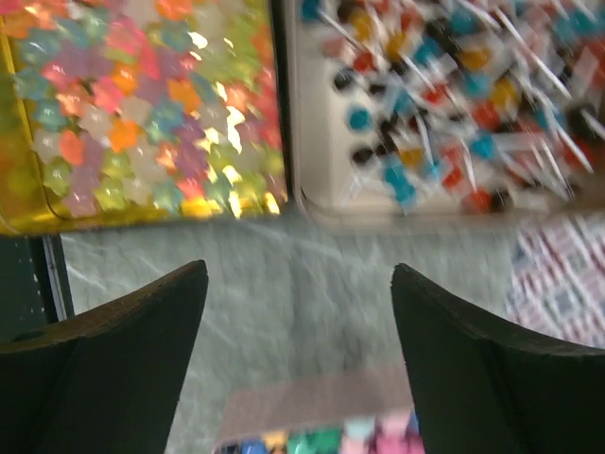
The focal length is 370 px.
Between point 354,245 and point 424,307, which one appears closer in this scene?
point 424,307

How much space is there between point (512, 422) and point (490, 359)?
10 mm

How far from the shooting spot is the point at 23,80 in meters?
0.225

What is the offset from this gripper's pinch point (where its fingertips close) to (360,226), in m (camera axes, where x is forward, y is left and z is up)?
(0.090, -0.038, 0.018)

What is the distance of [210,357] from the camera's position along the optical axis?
0.276 meters

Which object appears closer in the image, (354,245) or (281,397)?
(354,245)

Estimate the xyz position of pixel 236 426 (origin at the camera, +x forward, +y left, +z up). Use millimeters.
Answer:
(263, 52, -143)

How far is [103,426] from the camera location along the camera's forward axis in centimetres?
7.7

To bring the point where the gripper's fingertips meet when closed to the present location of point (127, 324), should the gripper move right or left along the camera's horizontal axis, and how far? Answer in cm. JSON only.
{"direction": "left", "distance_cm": 3.7}

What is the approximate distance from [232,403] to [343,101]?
23.2cm

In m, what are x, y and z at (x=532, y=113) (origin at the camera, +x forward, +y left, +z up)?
(0.220, -0.133, 0.066)

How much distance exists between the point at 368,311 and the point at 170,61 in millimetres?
203

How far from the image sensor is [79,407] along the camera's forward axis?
0.069 metres

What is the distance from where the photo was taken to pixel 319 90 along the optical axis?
22.5cm

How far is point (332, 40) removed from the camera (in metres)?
0.216

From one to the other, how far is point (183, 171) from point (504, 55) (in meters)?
0.204

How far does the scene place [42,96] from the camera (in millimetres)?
227

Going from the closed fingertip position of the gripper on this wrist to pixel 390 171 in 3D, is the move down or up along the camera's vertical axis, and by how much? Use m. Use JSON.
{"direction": "up", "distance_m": 0.052}

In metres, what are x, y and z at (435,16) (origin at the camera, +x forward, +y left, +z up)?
(0.210, -0.072, 0.119)

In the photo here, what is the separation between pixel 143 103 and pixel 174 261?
4.15 inches

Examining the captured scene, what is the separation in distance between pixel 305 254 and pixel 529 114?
0.531 feet

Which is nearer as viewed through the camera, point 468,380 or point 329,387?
point 468,380

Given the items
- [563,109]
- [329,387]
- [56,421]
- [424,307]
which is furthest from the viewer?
[329,387]

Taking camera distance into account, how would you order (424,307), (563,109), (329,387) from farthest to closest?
(329,387) > (563,109) > (424,307)

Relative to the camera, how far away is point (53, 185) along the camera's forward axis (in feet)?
0.783

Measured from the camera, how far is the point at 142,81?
222mm

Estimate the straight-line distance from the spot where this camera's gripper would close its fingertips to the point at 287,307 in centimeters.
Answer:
12.2
